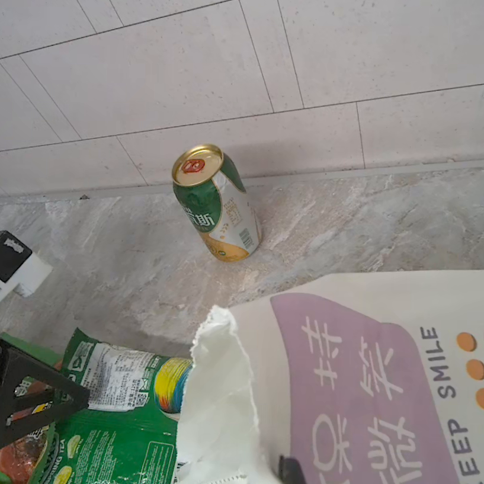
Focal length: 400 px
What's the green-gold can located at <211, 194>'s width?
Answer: 6.0 cm, roughly.
